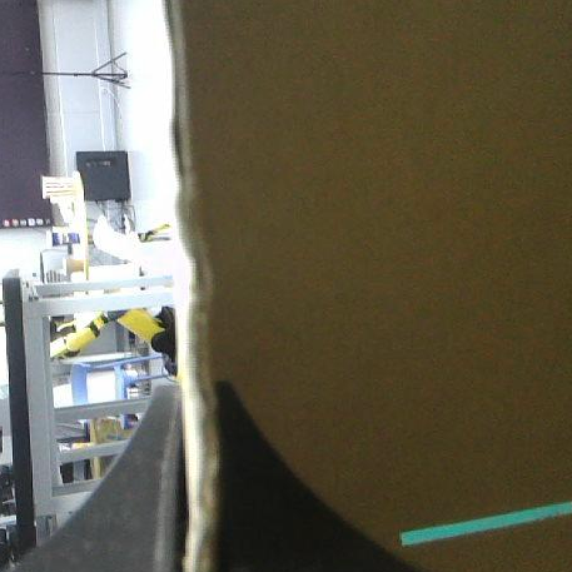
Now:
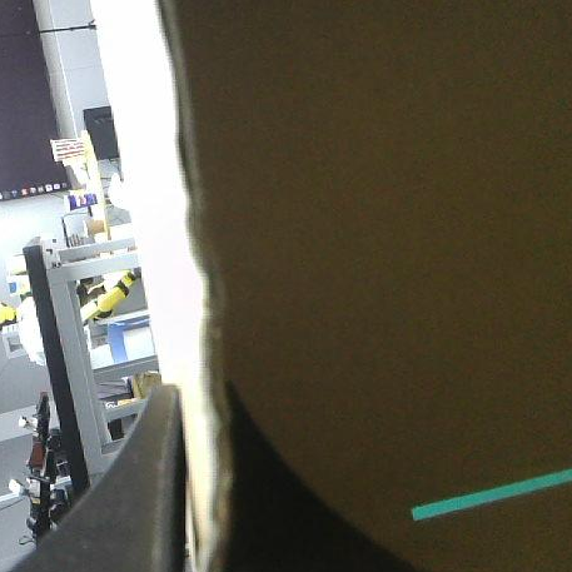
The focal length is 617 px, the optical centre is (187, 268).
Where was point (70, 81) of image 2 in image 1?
[67, 123]
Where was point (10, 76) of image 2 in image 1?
[9, 110]
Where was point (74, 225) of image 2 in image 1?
[52, 262]
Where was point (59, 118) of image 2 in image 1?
[52, 156]
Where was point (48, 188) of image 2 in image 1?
[30, 222]
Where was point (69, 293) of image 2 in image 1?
[42, 328]
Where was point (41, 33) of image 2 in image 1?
[45, 74]
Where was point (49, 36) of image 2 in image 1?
[52, 79]
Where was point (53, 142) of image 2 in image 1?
[43, 178]
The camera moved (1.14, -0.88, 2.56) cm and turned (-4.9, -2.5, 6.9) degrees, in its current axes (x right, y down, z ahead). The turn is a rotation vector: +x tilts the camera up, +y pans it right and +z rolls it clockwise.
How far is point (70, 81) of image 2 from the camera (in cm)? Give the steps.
Match in image 1: (67, 123)
Lens distortion: small
Without the rotation = (67, 123) rotated by (4.9, 2.5, -6.9) degrees = (72, 82)
Parallax in x = 72 - 70 = 2 px, too small to triangulate
Depth ~ 525.5 cm
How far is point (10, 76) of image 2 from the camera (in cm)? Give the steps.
Match in image 1: (9, 110)
Lens distortion: small
Without the rotation = (9, 110) rotated by (4.9, 2.5, -6.9) degrees = (13, 76)
Parallax in x = 13 - 10 = 3 px, too small to triangulate
Depth ~ 514.9 cm
